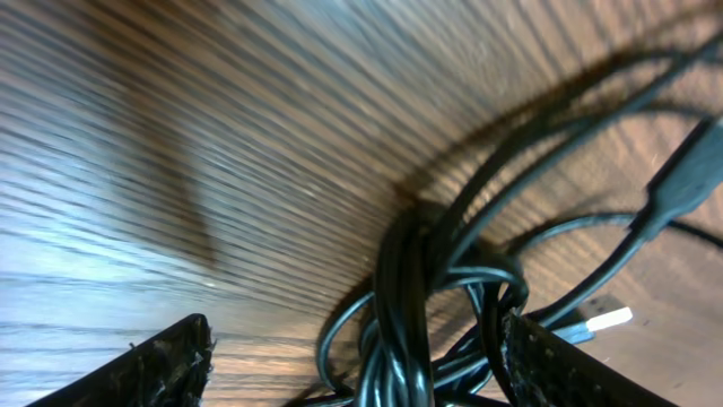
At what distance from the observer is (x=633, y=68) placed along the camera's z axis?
11.5cm

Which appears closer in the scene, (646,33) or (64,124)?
(64,124)

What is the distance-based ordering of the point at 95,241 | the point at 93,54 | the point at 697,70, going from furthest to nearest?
the point at 697,70
the point at 95,241
the point at 93,54

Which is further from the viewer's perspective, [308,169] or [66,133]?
[308,169]

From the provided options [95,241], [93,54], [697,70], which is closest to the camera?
[93,54]

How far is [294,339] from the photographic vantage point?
135mm

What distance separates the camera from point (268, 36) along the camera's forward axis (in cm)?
7.9

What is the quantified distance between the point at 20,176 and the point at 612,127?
169mm

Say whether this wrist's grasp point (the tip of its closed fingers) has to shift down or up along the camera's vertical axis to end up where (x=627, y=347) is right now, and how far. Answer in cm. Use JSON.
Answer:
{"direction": "down", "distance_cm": 6.2}

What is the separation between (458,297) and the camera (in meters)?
0.153

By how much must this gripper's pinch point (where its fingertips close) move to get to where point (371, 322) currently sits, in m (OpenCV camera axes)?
(0.004, 0.011, 0.042)

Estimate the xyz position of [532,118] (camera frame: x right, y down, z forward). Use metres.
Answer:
(0.053, -0.027, 0.114)

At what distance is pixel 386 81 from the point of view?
0.305ft

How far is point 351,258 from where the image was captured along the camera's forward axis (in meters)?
0.122

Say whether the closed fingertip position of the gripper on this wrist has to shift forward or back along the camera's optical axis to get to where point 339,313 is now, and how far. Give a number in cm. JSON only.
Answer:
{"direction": "forward", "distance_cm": 3.9}

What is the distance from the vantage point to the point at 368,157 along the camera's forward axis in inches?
4.06

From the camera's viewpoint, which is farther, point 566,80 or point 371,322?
point 371,322

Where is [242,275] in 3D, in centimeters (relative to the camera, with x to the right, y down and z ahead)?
(-3.7, 2.2, 11.2)

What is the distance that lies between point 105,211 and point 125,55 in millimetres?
38

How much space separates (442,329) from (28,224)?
0.146 m

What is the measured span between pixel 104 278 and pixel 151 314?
0.73 inches

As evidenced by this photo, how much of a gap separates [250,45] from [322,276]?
0.241ft

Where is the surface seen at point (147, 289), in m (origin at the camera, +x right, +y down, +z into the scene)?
(-0.062, 0.025, 0.104)

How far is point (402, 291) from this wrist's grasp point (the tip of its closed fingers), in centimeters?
1.8

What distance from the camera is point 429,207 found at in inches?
4.74

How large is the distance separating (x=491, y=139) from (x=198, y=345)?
0.100m

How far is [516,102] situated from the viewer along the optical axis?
0.108m
